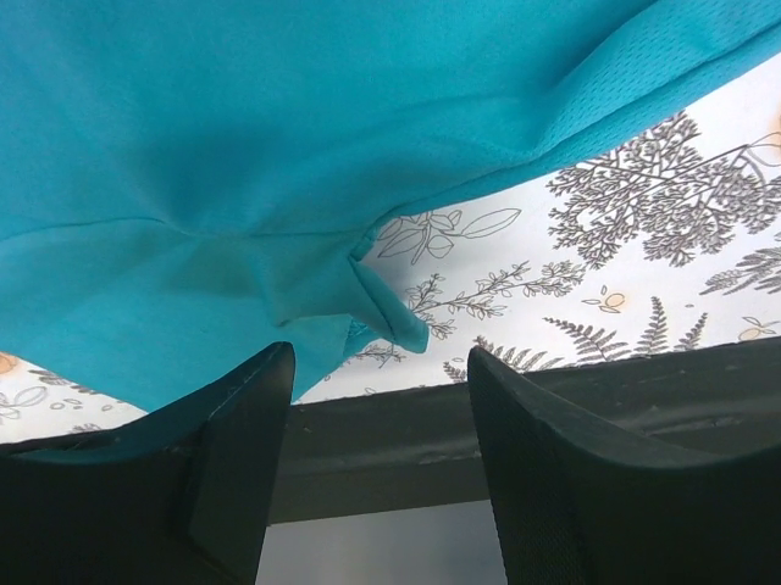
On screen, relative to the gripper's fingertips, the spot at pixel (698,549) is lower.
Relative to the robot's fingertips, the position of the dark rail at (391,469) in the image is lower.
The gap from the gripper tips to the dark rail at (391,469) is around 14.3 centimeters.
